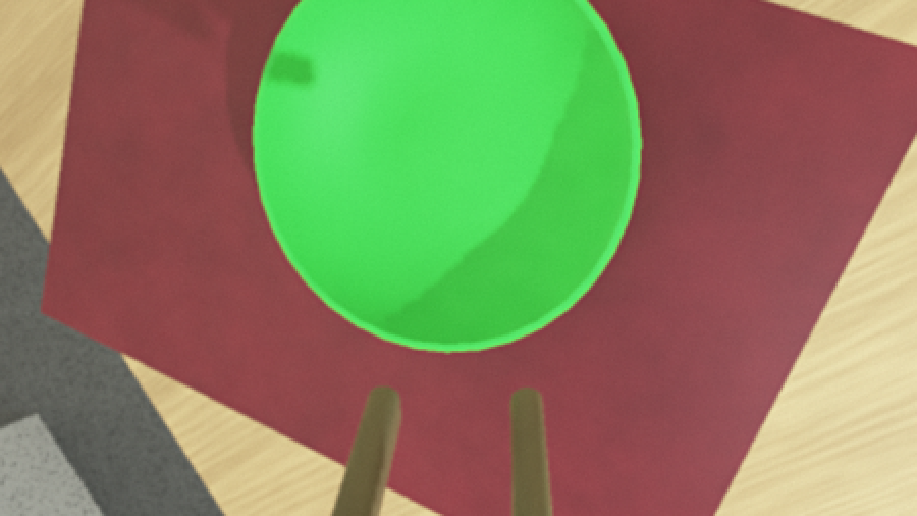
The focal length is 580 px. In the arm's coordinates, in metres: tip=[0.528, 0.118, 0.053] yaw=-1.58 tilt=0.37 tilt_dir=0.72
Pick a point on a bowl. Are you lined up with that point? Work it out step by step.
Bowl: at (447, 141)
Spot straight below the gripper: (550, 281)
Offset right in the image ≈ -0.056 m
Offset up in the image ≈ 0.060 m
Image right, in the arm's axes = (cos(yaw), sin(yaw)) = (cos(-1.58), sin(-1.58)) = (-0.009, -1.000)
Image up, in the arm's axes = (-sin(yaw), cos(yaw)) = (1.000, -0.009)
Move = offset right × image right + offset up × image up = -0.056 × (-0.009, -1.000) + 0.060 × (1.000, -0.009) = (0.061, 0.055) m
Target = tip + move = (0.528, 0.118) + (0.061, 0.055) = (0.589, 0.173) m
Distance to move = √(0.061² + 0.055²) = 0.082 m
Lined up (within 0.02 m)? 0.082 ≥ 0.02, so no
